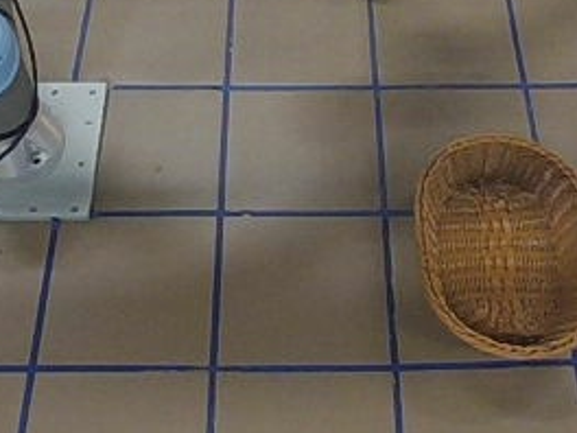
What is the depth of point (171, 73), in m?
1.318
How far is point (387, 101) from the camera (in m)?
1.287
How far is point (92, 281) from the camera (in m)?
1.131
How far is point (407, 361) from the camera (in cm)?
106.5
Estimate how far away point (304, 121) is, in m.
1.268
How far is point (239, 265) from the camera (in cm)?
114.3
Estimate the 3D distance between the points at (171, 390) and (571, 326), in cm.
52.0
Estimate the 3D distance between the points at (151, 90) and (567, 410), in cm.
78.9
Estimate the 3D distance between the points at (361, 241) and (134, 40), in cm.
53.4
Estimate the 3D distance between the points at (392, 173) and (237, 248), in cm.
26.4
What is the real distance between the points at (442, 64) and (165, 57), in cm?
45.9
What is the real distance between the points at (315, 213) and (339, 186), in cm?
6.0
